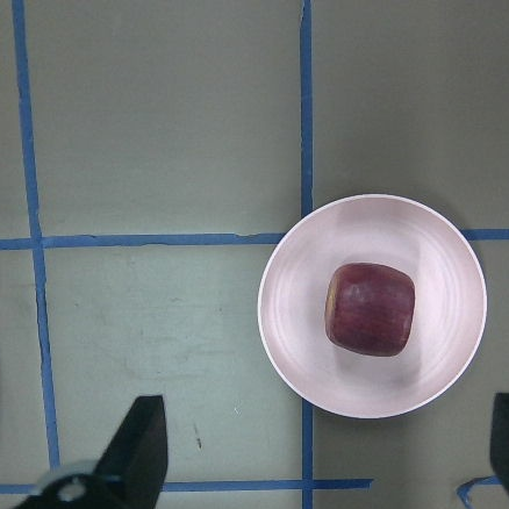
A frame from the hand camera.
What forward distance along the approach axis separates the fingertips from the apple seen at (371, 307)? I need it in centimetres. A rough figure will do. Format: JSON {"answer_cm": 25}
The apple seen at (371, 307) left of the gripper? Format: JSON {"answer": false}
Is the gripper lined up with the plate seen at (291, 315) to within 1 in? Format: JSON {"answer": false}
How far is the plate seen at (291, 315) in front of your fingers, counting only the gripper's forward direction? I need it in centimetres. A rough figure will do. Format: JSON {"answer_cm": 32}
